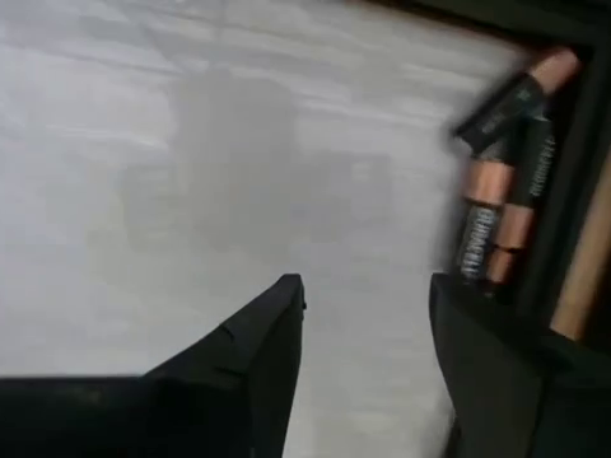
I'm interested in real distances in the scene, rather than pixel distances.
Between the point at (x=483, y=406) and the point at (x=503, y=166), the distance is 10.0 centimeters.
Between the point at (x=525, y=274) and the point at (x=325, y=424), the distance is 10.6 centimeters.
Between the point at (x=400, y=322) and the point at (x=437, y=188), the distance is 5.8 centimeters.
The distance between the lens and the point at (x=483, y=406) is 7.7 centimeters.
